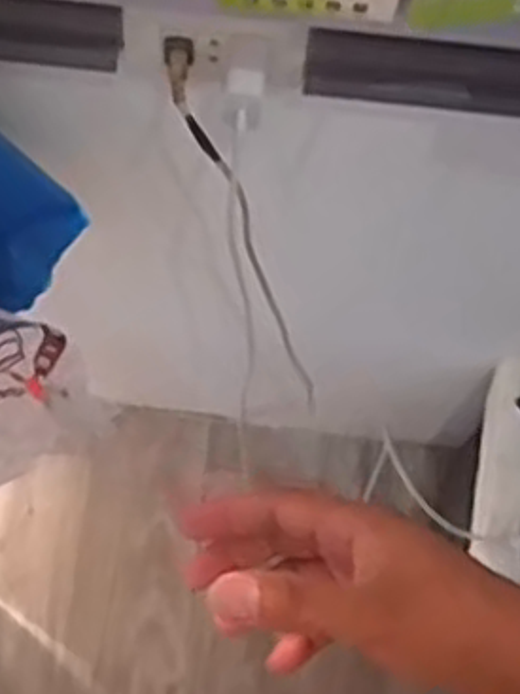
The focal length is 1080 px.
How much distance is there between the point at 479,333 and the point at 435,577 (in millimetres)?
785

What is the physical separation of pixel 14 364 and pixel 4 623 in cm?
75.8

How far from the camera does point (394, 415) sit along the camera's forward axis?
4.555 feet

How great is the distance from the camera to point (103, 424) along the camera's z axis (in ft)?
4.946

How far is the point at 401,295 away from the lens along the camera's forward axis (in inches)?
44.31

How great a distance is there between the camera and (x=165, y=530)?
142.2cm

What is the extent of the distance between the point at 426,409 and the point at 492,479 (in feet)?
0.825

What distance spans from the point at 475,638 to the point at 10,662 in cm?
103.2

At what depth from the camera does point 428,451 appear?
143.1cm

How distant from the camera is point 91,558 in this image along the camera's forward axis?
1.399 meters

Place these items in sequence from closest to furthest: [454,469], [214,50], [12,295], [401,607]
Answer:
1. [401,607]
2. [214,50]
3. [12,295]
4. [454,469]

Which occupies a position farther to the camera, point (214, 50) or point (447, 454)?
point (447, 454)

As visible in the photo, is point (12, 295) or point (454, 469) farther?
point (454, 469)

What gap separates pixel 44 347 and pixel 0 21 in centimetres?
21.0

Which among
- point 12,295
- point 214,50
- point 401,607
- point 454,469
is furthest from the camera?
point 454,469

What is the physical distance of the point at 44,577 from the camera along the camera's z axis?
54.10 inches

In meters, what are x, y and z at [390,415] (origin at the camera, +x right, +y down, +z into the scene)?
(0.162, 0.086, 1.387)

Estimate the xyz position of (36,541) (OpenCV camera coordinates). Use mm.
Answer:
(-290, 254, 1387)

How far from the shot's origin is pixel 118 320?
1141 mm

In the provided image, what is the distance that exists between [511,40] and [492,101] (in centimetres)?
6.8

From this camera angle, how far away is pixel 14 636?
133.9 cm

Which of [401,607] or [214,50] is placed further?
[214,50]

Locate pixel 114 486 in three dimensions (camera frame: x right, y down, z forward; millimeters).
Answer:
(-194, 187, 1430)
